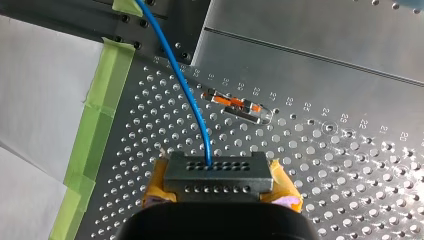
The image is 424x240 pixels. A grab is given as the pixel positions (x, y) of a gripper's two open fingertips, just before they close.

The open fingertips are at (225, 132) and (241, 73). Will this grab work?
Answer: Yes

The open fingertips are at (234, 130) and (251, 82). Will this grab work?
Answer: Yes

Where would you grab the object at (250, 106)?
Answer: [[234, 126], [245, 86]]

